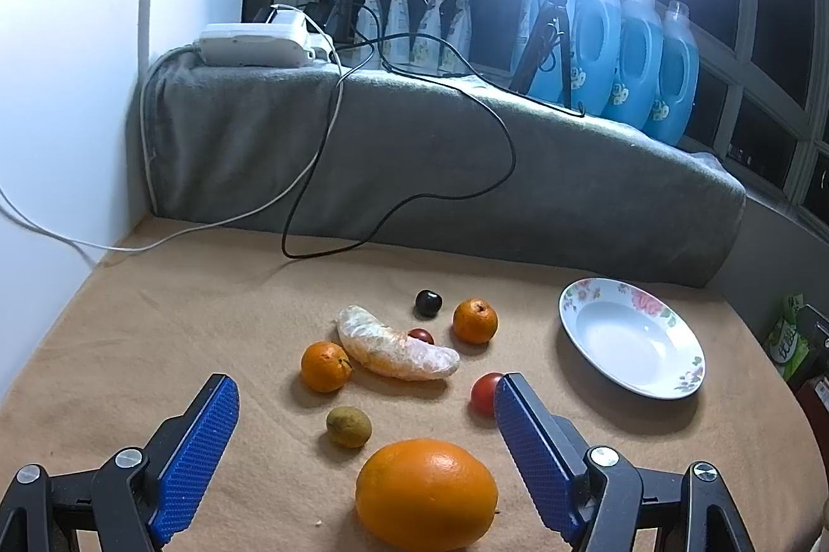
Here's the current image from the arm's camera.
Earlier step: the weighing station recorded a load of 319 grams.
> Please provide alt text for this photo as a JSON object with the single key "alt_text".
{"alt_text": "Open gripper jaws above a brown surface scattered with assorted items, in front of a grey cloth-covered ledge."}
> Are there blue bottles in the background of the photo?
Yes, there are blue bottles standing in the background.
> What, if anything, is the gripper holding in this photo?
The gripper is not holding anything, as its jaws are open.
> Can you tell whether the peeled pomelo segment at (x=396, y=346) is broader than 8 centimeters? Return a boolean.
False
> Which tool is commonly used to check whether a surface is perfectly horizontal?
A spirit level
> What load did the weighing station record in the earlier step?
319 grams
